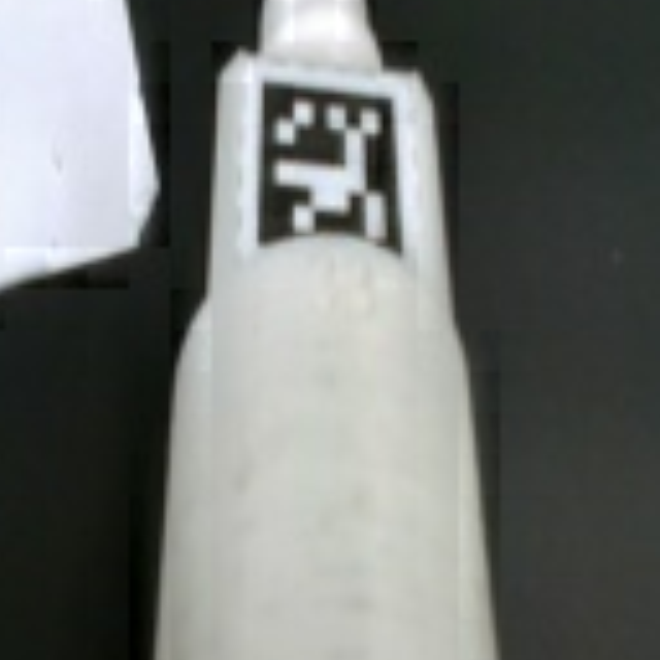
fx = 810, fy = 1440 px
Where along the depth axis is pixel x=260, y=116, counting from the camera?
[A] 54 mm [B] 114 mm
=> [B] 114 mm
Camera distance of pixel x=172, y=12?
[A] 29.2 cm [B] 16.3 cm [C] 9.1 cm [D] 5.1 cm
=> [B] 16.3 cm
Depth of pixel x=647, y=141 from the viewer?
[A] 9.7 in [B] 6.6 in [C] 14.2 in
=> [B] 6.6 in
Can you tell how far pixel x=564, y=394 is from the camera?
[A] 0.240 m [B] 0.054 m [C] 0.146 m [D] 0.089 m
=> [C] 0.146 m
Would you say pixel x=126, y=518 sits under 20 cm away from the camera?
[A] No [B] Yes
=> [B] Yes
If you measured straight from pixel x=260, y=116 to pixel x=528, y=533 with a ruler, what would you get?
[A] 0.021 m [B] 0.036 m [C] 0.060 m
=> [C] 0.060 m
